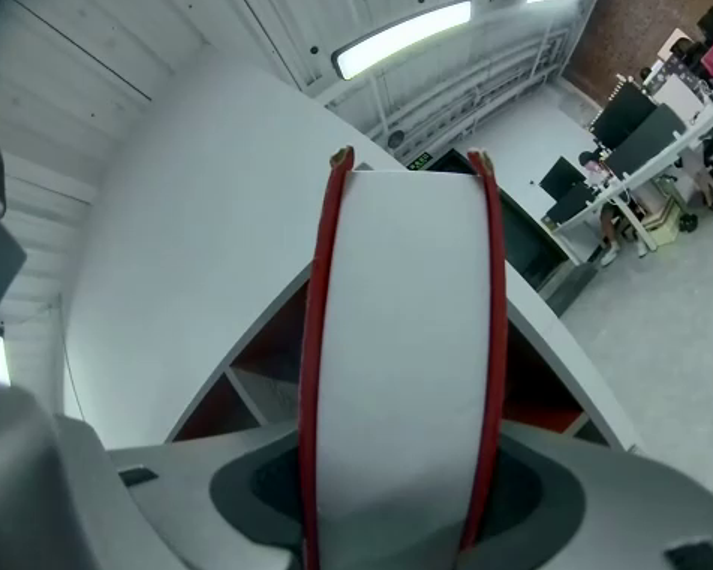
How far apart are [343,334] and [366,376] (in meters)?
0.01

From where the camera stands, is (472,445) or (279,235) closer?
(472,445)

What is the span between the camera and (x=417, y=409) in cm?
6.2

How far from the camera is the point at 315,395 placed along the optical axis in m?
0.07

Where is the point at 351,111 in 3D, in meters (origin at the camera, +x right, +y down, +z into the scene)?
(-0.098, -1.475, 1.690)

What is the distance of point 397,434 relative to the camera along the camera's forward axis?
0.203 feet

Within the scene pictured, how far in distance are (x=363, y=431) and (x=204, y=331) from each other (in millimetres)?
489

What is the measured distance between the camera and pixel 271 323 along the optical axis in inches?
9.14

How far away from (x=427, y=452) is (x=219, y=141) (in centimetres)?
71.6

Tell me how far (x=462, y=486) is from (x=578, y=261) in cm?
373.7

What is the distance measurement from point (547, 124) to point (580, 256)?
7.585 ft

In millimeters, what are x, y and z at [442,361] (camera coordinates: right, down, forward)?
(26, 24, 63)

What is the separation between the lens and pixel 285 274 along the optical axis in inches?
15.04

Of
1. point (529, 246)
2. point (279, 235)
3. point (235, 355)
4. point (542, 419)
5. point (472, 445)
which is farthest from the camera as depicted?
point (529, 246)

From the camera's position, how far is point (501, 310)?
6.2 centimetres

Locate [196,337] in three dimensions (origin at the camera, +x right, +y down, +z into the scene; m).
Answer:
(-0.342, 0.106, 0.441)

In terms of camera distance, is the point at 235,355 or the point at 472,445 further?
the point at 235,355

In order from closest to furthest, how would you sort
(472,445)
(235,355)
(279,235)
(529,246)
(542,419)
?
1. (472,445)
2. (542,419)
3. (235,355)
4. (279,235)
5. (529,246)

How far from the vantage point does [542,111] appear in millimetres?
2477

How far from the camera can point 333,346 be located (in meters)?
0.07

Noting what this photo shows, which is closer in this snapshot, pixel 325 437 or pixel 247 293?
pixel 325 437

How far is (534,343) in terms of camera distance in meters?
0.14

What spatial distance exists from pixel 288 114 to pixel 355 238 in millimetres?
532
